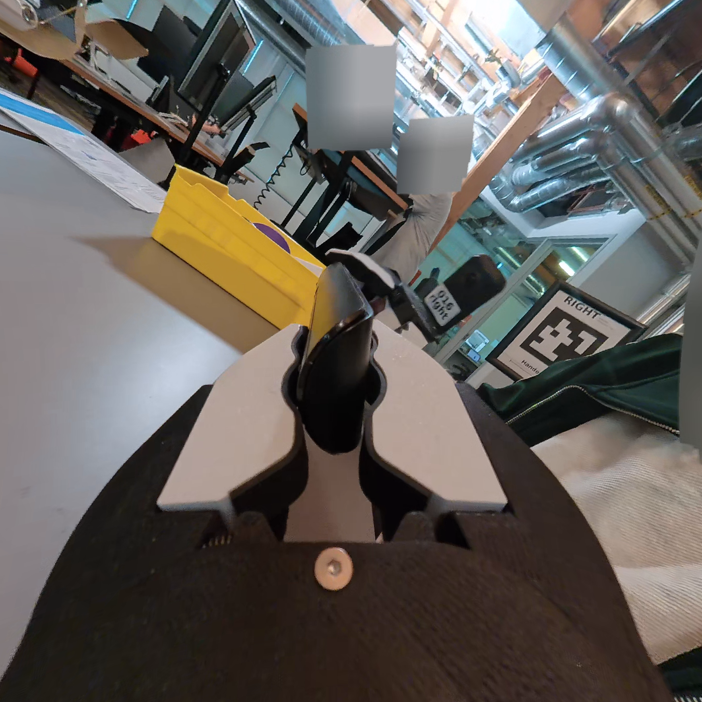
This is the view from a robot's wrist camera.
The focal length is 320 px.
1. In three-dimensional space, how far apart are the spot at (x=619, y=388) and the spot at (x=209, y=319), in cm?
Roughly 44.0 centimetres.
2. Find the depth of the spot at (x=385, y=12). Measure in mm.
Estimated at 3954 millimetres.
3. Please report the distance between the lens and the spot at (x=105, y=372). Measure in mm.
I'd estimate 205 millimetres.
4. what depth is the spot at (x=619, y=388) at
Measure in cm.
33.3 centimetres.
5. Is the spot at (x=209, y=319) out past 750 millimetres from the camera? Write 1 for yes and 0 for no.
0
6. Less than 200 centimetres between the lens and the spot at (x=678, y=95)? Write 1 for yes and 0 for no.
0
